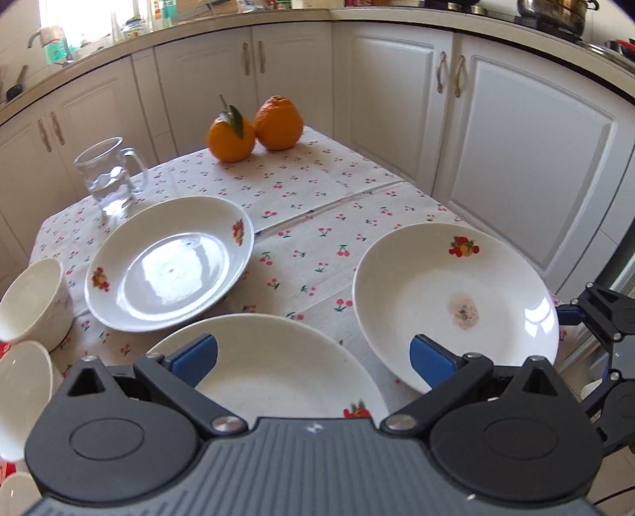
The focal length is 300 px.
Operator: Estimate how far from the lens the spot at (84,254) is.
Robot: Maybe 0.312 metres.
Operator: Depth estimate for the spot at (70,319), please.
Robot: Somewhere near 0.220 metres.
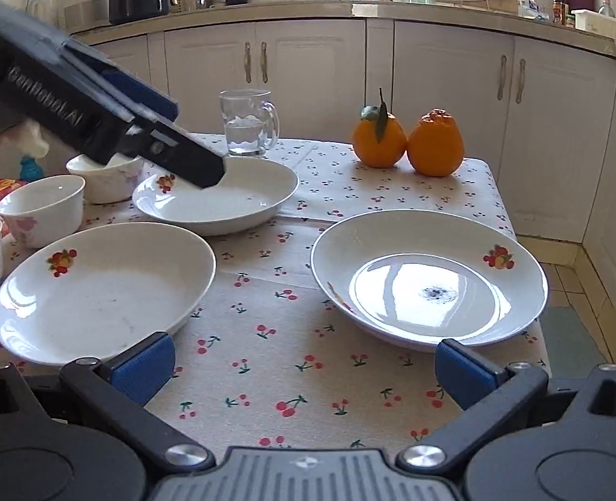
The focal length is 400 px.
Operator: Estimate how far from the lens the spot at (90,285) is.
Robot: Maybe 0.313 metres.
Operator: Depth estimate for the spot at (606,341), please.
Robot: Somewhere near 0.932 metres.
